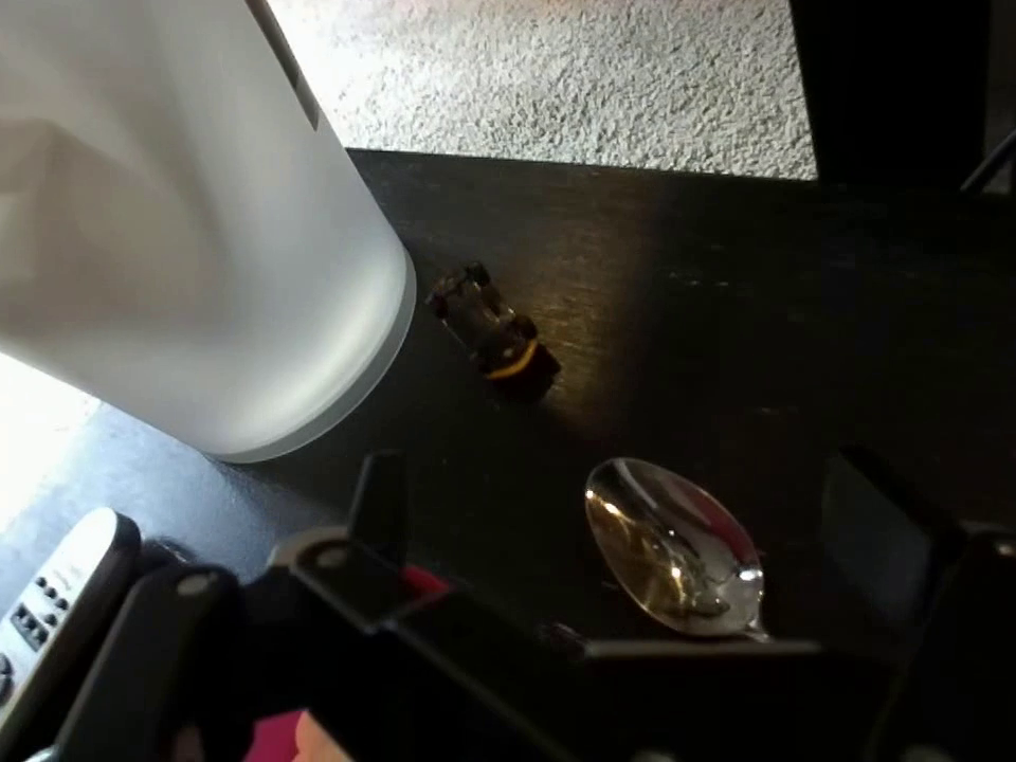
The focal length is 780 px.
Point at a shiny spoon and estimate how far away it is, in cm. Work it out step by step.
Location: (671, 551)
Edges: (633, 600), (726, 508)
Span in pixels = √((726 - 633)² + (600 - 508)²) = 131 px
Physical span ≈ 4.3 cm
Depth = focal length × physical span / span in pixels = 780 × 4.3 / 131 = 25.6 cm
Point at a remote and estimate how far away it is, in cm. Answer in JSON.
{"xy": [20, 645], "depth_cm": 35.8}
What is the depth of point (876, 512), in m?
0.14
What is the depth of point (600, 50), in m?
1.16
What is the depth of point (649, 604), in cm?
25.1
